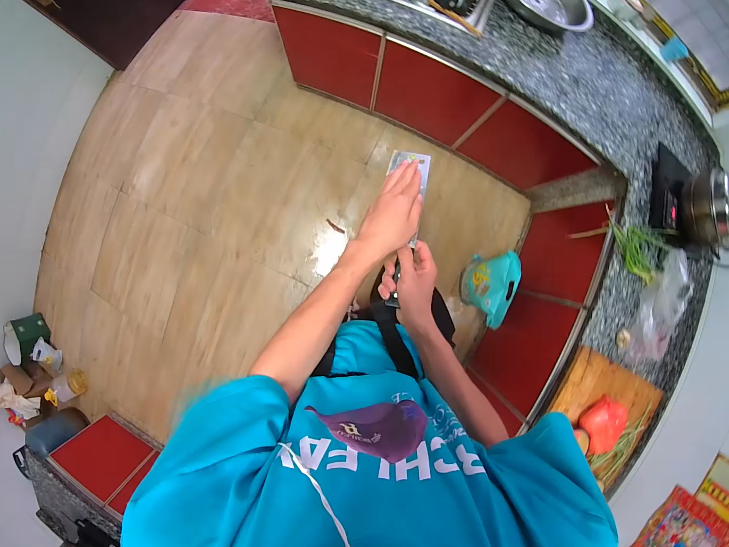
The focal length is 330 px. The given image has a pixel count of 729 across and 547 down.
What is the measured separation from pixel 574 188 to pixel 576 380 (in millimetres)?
740

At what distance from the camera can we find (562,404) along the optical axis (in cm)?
69.9

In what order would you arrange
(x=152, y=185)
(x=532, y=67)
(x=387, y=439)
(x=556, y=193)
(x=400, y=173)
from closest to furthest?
(x=387, y=439)
(x=400, y=173)
(x=532, y=67)
(x=556, y=193)
(x=152, y=185)

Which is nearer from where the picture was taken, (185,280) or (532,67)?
(532,67)

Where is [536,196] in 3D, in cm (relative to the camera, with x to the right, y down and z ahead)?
(78.3, -34.9, 130.7)

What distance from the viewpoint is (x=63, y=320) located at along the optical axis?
129.7cm

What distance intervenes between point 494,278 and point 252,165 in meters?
1.105

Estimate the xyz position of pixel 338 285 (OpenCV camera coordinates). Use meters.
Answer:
(-0.034, 0.015, 0.435)

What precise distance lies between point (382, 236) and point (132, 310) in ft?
5.002

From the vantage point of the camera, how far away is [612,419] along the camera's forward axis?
0.608 m

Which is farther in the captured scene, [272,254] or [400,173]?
[272,254]

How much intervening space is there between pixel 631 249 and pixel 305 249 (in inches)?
48.20

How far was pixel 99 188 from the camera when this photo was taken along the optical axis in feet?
4.169

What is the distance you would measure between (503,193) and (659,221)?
2.575ft

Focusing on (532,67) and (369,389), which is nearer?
(369,389)

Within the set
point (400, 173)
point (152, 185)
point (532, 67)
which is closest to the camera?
point (400, 173)

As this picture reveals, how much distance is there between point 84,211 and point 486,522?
204.8 centimetres

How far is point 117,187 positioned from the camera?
1285 mm

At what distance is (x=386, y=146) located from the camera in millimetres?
1369

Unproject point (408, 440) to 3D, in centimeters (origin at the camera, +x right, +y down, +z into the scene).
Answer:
(4.7, 17.4, 30.7)

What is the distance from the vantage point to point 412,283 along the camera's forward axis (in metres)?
0.473

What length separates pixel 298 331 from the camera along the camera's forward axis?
398 mm

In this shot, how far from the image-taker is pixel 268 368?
1.237 feet
